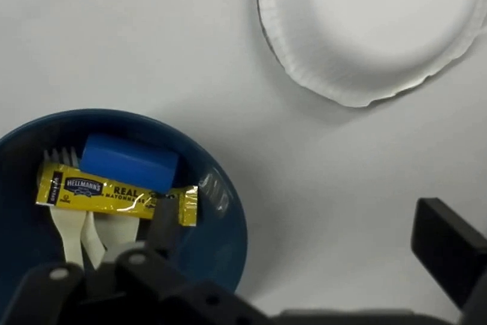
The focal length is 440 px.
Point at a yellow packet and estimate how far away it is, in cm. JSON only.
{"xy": [73, 189], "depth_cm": 29.6}
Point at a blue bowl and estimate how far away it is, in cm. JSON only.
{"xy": [6, 240], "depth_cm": 29.2}
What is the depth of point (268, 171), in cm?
32.8
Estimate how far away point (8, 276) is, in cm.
29.2
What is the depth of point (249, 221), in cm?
34.2
